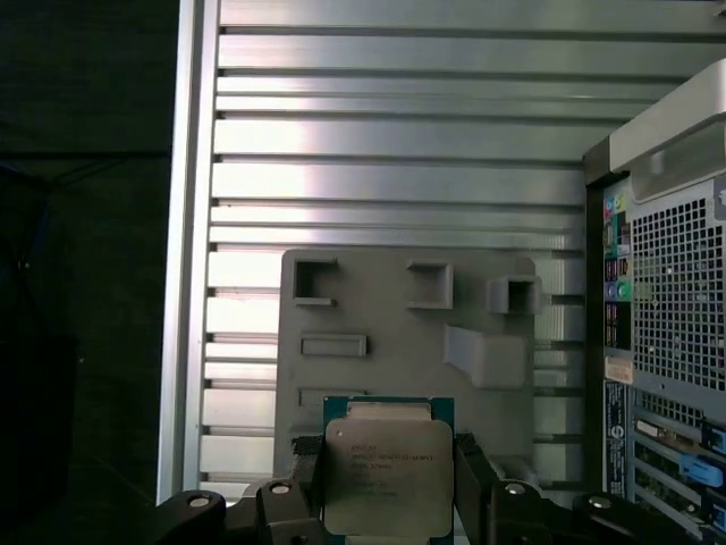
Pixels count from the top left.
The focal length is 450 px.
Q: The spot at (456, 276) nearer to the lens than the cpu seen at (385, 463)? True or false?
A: false
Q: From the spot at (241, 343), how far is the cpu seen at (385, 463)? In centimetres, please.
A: 27.0cm
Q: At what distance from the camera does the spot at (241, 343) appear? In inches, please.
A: 15.5in
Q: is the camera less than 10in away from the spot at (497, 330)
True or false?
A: false
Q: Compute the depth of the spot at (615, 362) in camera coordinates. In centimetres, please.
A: 35.3cm
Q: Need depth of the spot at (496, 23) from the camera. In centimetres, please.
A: 40.8cm
